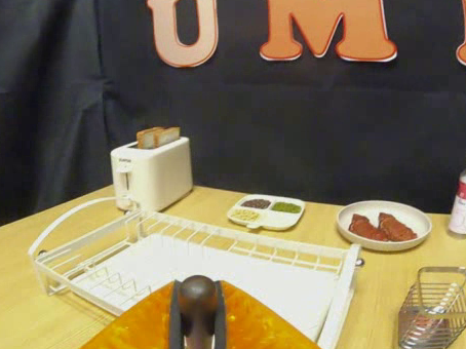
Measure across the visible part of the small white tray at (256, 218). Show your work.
Real size ≈ 15.7 cm
Edges: (228, 210), (302, 213)
Apparent size = √((302 - 228)² + (213 - 210)²) = 74 px
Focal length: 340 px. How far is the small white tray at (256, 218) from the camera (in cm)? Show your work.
Distance = focal length · real size / apparent size = 340 · 15.7 / 74 = 72.1 cm
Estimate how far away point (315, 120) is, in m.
0.789
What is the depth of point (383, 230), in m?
0.543
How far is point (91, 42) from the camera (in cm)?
109.5
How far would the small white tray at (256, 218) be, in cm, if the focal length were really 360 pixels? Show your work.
Distance = focal length · real size / apparent size = 360 · 15.7 / 74 = 76.4 cm
